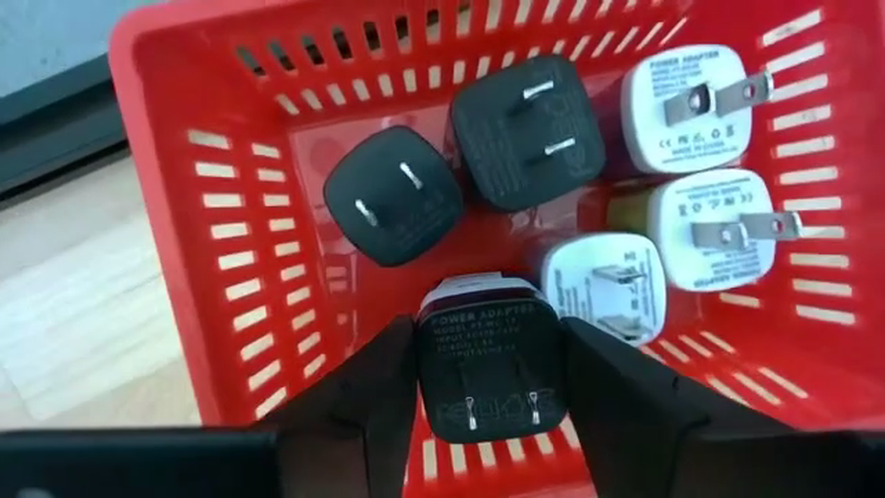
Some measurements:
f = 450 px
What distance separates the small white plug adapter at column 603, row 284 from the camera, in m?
0.106
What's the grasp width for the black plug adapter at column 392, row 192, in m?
0.029
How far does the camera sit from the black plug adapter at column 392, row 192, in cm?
10.4
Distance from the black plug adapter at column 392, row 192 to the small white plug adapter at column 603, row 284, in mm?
54
